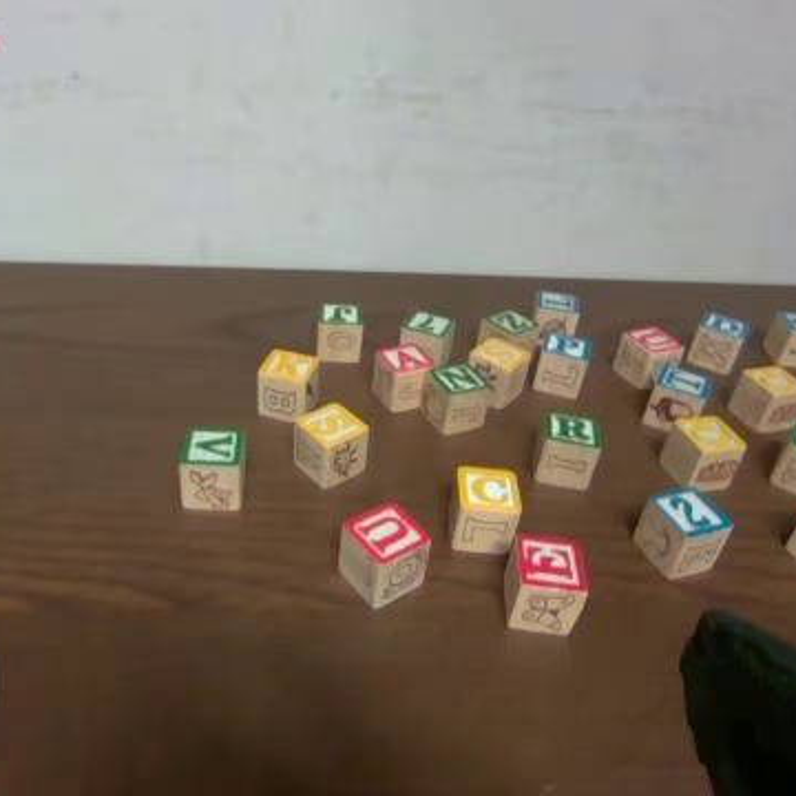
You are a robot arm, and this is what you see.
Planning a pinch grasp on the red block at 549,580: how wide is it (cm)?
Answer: 3.3
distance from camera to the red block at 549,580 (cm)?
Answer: 30.7
